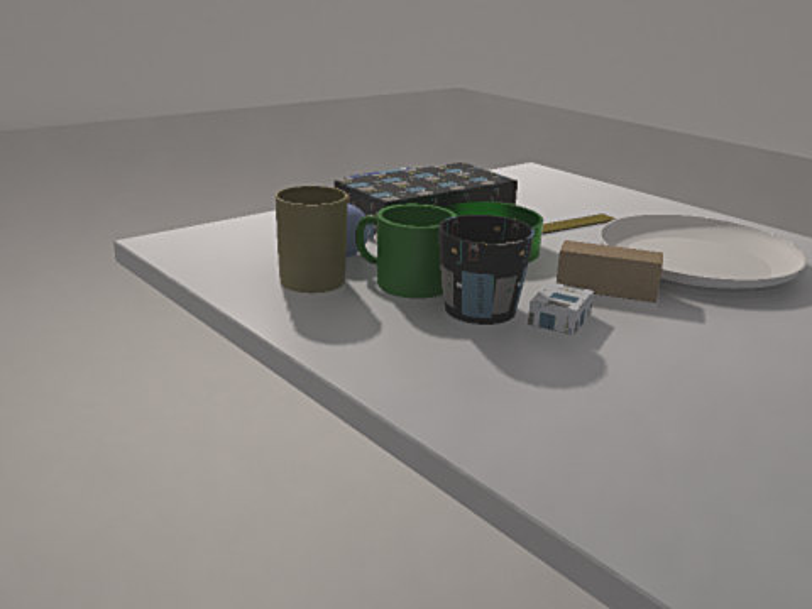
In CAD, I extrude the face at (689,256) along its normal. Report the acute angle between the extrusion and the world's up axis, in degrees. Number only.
0
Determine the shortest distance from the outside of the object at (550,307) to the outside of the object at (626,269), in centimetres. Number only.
5.2
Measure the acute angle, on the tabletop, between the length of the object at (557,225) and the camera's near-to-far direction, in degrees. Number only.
57
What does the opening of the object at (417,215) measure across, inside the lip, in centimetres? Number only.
7.9
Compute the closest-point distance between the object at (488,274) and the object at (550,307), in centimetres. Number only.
1.5
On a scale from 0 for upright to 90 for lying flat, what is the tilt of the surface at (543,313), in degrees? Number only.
1
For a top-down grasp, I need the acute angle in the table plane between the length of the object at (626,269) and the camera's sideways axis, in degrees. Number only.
18
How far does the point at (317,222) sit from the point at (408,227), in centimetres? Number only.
9.8
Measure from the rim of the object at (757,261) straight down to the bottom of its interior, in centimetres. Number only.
2.3
